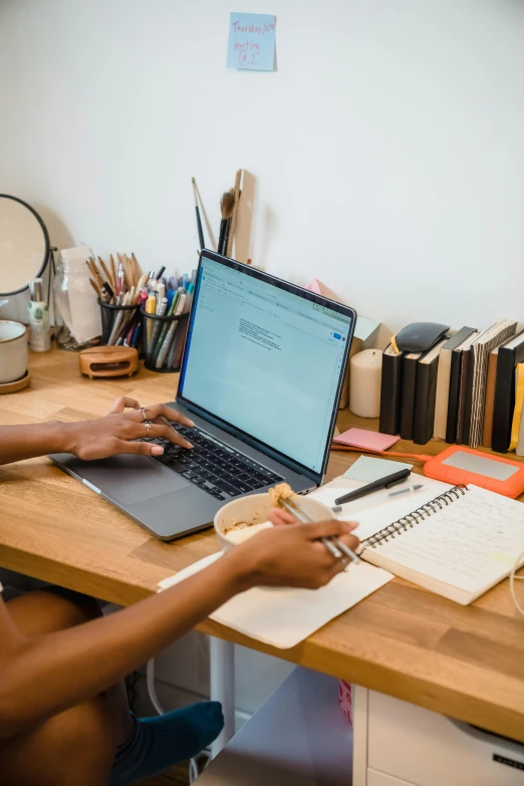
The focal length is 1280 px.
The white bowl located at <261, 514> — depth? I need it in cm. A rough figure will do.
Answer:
Approx. 136cm.
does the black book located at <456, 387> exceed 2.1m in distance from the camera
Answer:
Nope.
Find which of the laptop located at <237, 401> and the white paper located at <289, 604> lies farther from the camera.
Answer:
The laptop.
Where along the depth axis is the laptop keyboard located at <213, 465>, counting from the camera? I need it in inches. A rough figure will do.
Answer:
Approx. 60in.
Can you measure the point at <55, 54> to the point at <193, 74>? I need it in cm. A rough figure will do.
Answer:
Approx. 24cm.
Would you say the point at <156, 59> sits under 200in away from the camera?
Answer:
Yep.
